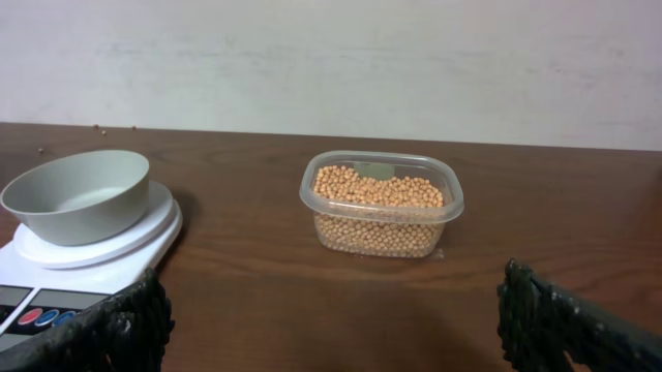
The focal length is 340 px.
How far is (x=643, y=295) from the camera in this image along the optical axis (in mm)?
305

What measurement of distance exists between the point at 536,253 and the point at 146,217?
1.330 feet

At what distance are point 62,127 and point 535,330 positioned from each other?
81.1 centimetres

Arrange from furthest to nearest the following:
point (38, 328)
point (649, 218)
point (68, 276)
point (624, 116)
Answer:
point (624, 116) → point (649, 218) → point (68, 276) → point (38, 328)

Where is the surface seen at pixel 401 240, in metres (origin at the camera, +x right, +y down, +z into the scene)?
(0.071, 0.054, 0.324)

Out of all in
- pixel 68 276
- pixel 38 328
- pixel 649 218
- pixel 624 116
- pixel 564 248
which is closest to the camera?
pixel 38 328

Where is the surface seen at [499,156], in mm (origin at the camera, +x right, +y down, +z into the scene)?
(284, -45, 553)

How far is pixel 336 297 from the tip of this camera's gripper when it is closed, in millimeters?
217

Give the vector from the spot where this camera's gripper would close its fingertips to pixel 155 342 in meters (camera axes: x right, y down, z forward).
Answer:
(-0.047, 0.008, -0.004)

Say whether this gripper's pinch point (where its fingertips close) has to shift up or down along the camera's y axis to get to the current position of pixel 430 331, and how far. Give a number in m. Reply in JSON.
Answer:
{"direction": "down", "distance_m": 0.085}

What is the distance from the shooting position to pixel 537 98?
0.56 meters

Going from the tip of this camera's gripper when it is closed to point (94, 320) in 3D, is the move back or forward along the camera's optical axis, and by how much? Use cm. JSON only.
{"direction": "back", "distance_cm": 2.3}

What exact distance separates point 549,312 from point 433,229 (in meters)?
0.25

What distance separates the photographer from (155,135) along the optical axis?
61.1 centimetres

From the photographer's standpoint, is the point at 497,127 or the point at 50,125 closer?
the point at 497,127

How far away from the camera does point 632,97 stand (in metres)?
0.55

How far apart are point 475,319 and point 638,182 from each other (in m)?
0.41

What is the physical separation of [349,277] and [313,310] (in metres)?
0.05

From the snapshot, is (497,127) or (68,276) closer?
(68,276)

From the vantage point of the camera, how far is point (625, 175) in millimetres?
505

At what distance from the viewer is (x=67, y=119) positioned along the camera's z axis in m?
0.64

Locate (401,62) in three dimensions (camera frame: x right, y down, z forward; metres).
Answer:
(0.121, -0.199, 0.547)

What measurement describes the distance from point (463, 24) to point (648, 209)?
35.3cm

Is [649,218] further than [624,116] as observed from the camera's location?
No

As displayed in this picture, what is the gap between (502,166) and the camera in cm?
52.3

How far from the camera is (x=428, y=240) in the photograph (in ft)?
1.05

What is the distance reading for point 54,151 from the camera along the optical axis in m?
0.56
